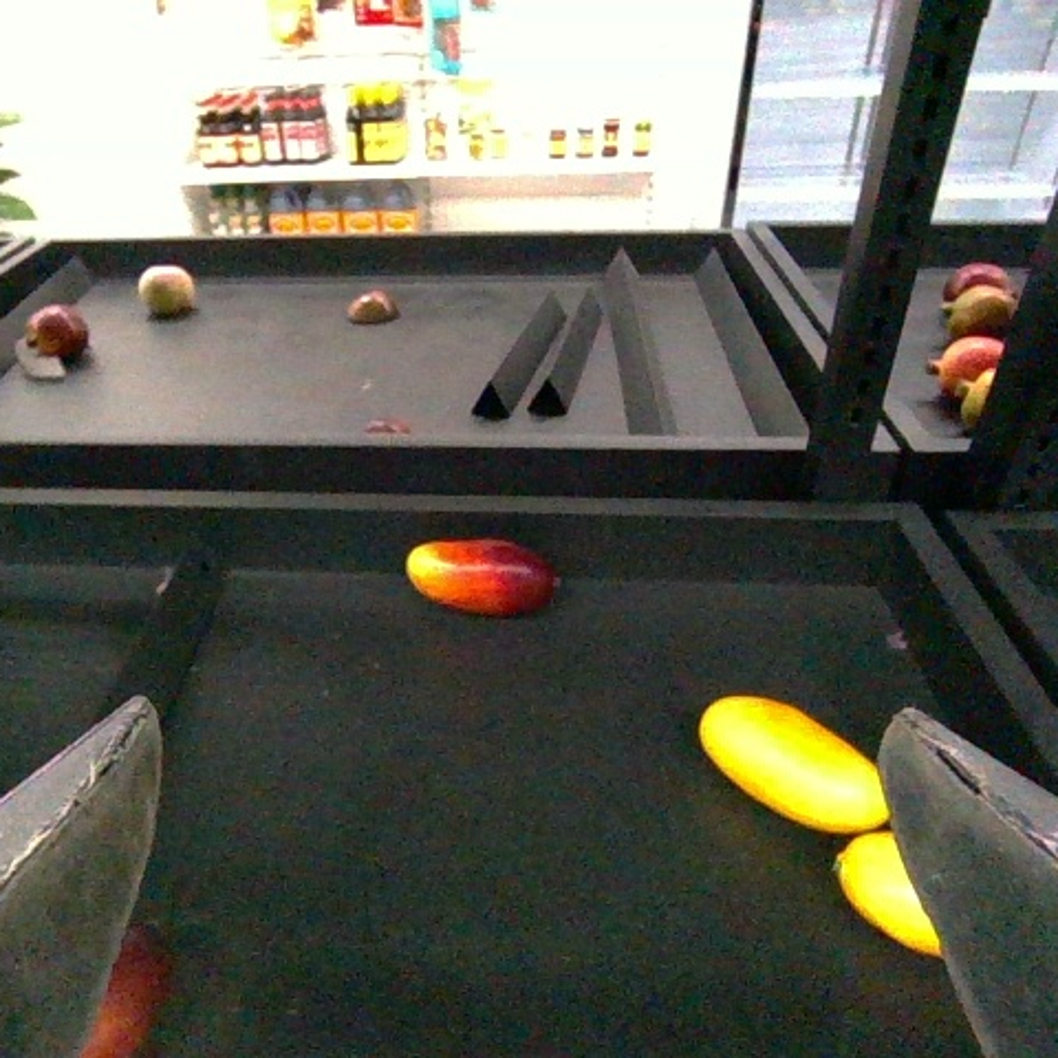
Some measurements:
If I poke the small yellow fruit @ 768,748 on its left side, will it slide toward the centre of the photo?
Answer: no
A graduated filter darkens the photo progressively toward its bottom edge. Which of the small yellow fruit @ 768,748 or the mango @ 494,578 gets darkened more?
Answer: the small yellow fruit
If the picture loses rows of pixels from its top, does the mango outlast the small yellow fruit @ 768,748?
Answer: no
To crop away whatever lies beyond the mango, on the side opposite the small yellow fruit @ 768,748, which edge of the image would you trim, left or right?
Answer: left
